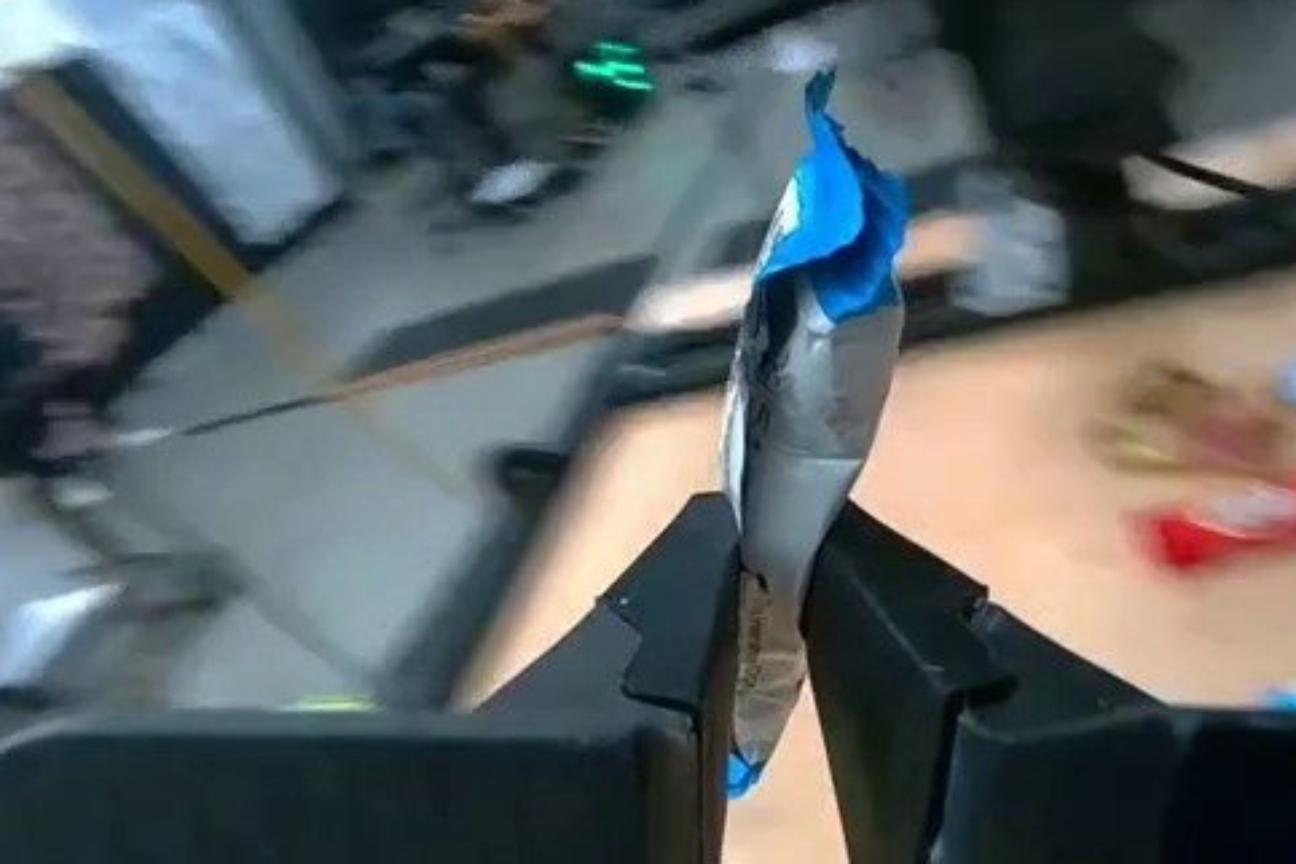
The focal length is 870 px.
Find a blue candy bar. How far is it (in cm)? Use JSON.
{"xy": [808, 409], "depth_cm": 8.7}
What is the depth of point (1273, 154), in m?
0.538
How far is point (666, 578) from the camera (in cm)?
7.9
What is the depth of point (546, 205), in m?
4.451
